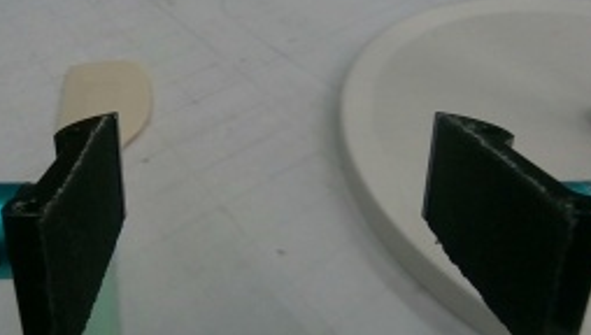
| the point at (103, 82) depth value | 23.5 centimetres |
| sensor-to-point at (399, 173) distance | 18.8 centimetres |
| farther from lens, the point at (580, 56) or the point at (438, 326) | the point at (580, 56) |
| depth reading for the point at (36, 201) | 6.7 centimetres |
